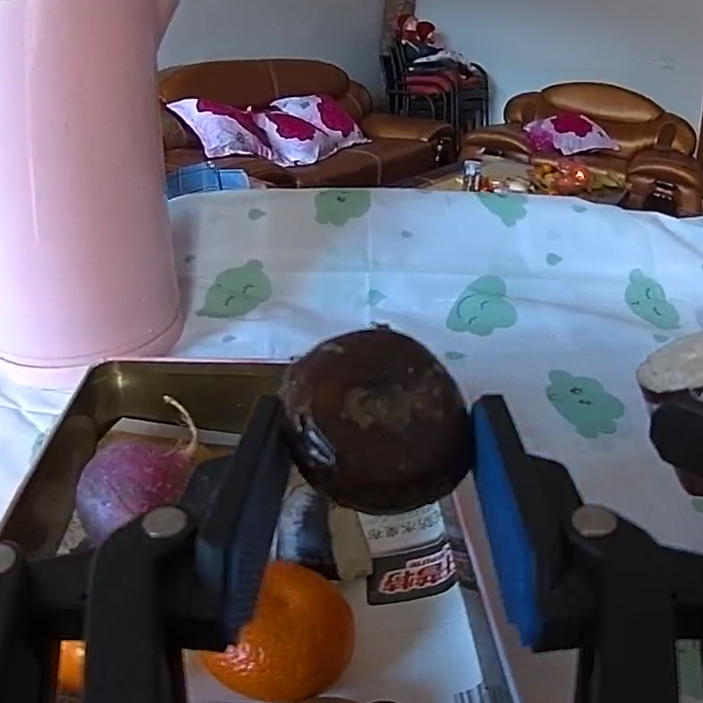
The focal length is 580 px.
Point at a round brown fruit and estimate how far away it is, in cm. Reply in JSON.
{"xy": [383, 436], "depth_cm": 10.2}
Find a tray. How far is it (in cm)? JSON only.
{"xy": [452, 659], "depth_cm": 15.5}
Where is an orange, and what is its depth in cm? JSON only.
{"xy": [293, 651], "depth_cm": 13.0}
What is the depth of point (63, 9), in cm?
24.0
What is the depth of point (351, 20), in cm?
414.6
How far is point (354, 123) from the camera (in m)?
3.355
